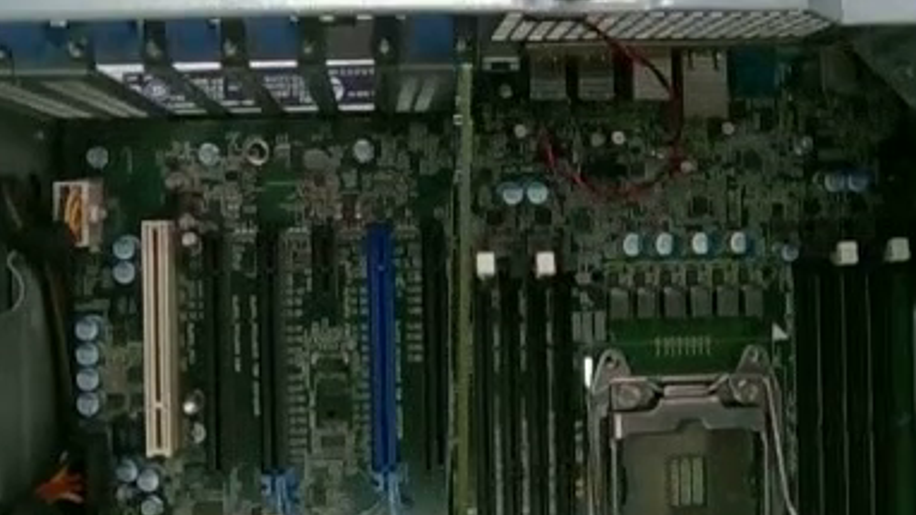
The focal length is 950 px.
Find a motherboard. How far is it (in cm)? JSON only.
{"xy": [583, 314], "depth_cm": 36.1}
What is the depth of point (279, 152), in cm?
35.9
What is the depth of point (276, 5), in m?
0.21
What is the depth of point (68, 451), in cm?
33.5
